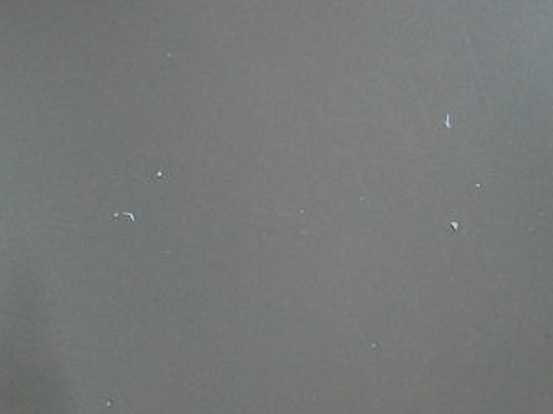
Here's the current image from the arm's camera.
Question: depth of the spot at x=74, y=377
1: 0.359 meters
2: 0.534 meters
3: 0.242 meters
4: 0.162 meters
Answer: 1: 0.359 meters

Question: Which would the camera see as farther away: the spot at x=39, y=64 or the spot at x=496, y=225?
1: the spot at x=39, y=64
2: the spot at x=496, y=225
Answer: 1: the spot at x=39, y=64

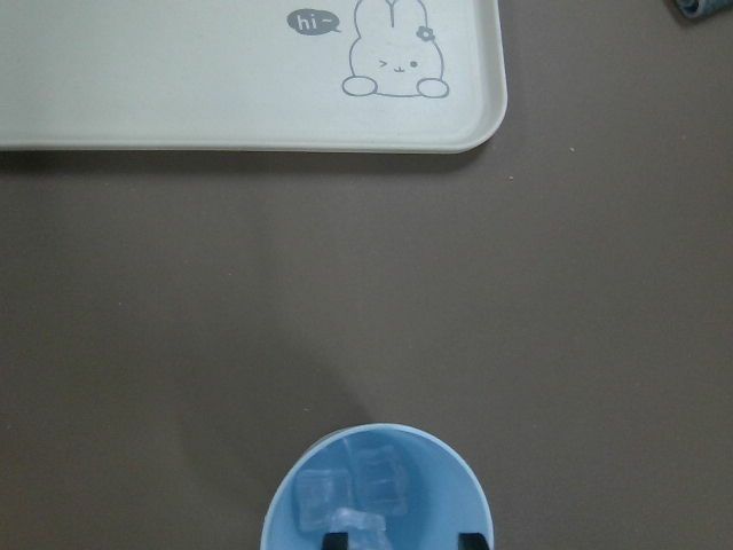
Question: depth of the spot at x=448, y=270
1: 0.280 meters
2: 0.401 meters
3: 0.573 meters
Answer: 1: 0.280 meters

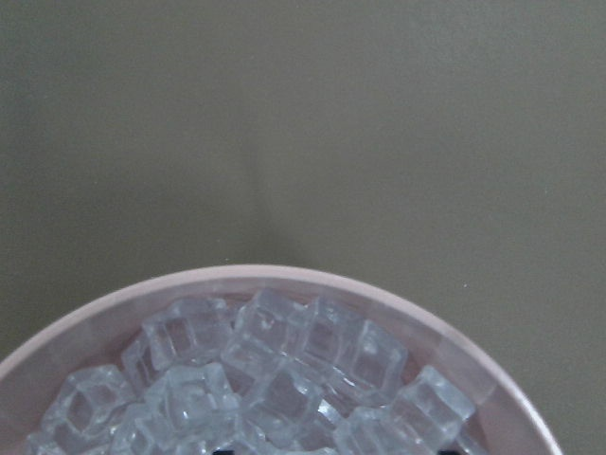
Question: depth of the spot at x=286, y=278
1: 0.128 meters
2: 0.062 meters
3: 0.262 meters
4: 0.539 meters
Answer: 1: 0.128 meters

